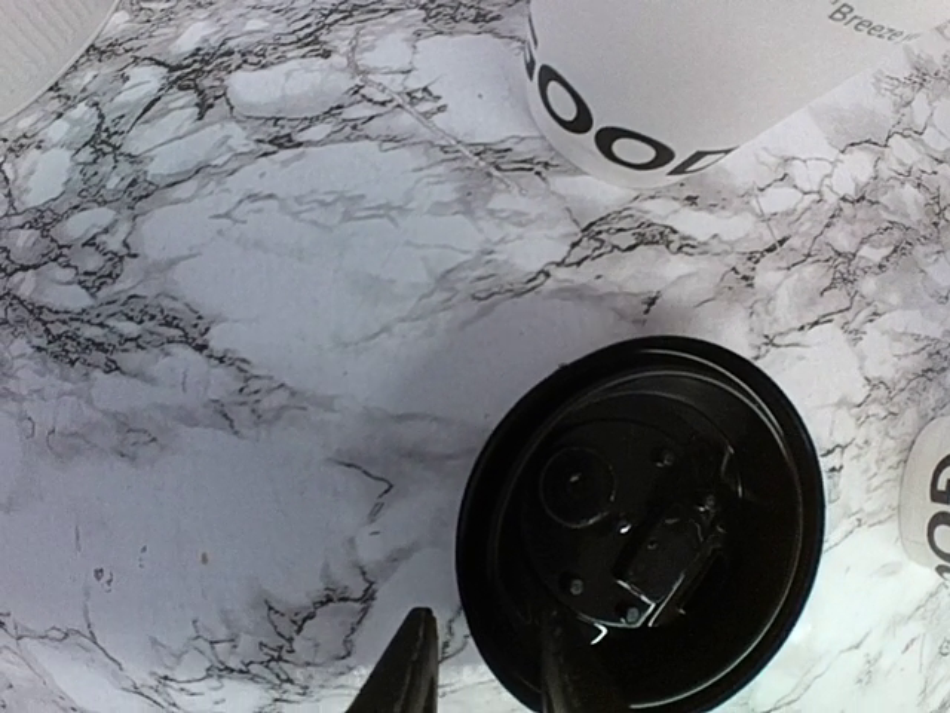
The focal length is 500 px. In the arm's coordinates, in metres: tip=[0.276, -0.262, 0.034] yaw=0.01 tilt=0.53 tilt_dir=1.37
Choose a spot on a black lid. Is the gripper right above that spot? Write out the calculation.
Black lid: pixel (644, 504)
Going straight down, the gripper lands at: (483, 608)
Gap right in the image: about 0.038 m
Gap up in the image: about 0.022 m
Image right, in the arm's axes = (cos(yaw), sin(yaw)) = (cos(0.01), sin(0.01)) = (1.000, 0.010)
Image up, in the arm's axes = (-sin(yaw), cos(yaw)) = (-0.010, 1.000)
Move = gap right * image right + gap up * image up = 0.038 * (1.000, 0.010) + 0.022 * (-0.010, 1.000) = (0.038, 0.022) m
Goal = tip + move = (0.276, -0.262) + (0.038, 0.022) = (0.314, -0.240) m
Length of the move = sqrt(0.038^2 + 0.022^2) = 0.044 m
Lined up (within 0.02 m)? 0.044 >= 0.02, so no
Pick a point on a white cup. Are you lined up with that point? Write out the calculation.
White cup: pixel (647, 89)
Going straight down, the gripper lands at: (483, 608)
Gap right in the image: about 0.030 m
Gap up in the image: about 0.105 m
Image right, in the arm's axes = (cos(yaw), sin(yaw)) = (cos(0.01), sin(0.01)) = (1.000, 0.010)
Image up, in the arm's axes = (-sin(yaw), cos(yaw)) = (-0.010, 1.000)
Move = gap right * image right + gap up * image up = 0.030 * (1.000, 0.010) + 0.105 * (-0.010, 1.000) = (0.029, 0.105) m
Goal = tip + move = (0.276, -0.262) + (0.029, 0.105) = (0.305, -0.157) m
Length of the move = sqrt(0.029^2 + 0.105^2) = 0.109 m
Lined up (within 0.02 m)? 0.109 >= 0.02, so no
